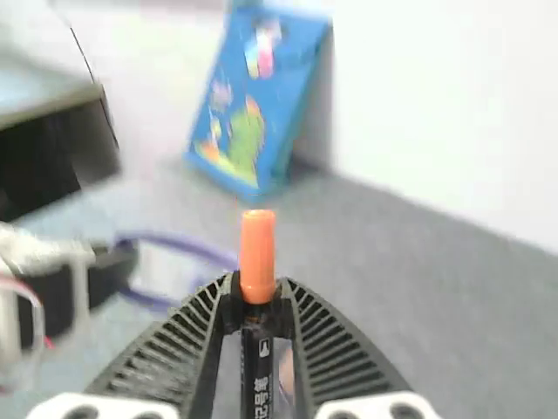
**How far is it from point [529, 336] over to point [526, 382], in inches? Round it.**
I'd say 2 in.

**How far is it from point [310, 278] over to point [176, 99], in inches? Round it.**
I'd say 25 in.

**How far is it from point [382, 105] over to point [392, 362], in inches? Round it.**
I'd say 13 in.

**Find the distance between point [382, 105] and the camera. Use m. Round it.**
That's 0.54 m.

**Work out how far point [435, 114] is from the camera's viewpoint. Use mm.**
The camera is 493 mm from point [435, 114].

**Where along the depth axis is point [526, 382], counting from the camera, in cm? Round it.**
The camera is 34 cm from point [526, 382].

